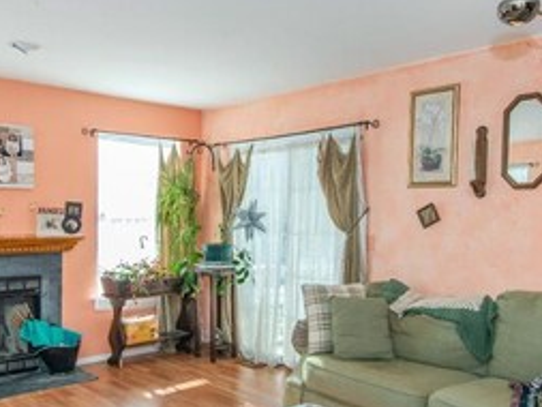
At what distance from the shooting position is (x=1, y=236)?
14.8 feet

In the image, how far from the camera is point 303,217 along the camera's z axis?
4.80 meters

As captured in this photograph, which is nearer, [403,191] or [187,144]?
[403,191]

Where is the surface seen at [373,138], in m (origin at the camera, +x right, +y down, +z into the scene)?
(0.81, -0.52, 4.29)

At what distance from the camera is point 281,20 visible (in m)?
3.12

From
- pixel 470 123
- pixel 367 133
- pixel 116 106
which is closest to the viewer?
pixel 470 123

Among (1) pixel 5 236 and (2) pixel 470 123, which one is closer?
(2) pixel 470 123

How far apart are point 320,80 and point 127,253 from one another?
2.56 metres

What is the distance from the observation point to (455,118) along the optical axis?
12.3ft

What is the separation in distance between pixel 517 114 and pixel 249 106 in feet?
8.90

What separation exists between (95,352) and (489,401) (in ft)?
12.1

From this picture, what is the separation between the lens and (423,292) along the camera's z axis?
3910 millimetres

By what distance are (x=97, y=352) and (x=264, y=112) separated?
2785mm

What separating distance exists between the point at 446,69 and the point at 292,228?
1.90 m

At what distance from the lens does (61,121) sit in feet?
16.1

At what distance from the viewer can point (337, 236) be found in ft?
14.7

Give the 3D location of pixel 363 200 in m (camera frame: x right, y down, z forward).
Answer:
(0.73, -0.03, 4.32)

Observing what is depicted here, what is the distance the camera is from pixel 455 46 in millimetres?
3594

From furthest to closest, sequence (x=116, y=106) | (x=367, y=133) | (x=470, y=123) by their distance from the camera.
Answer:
(x=116, y=106) > (x=367, y=133) > (x=470, y=123)

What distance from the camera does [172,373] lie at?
4.80 m

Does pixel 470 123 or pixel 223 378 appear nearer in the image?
pixel 470 123

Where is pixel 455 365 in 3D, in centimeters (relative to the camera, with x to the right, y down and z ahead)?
(110, 96, 327)

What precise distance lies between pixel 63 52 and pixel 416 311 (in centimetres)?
299
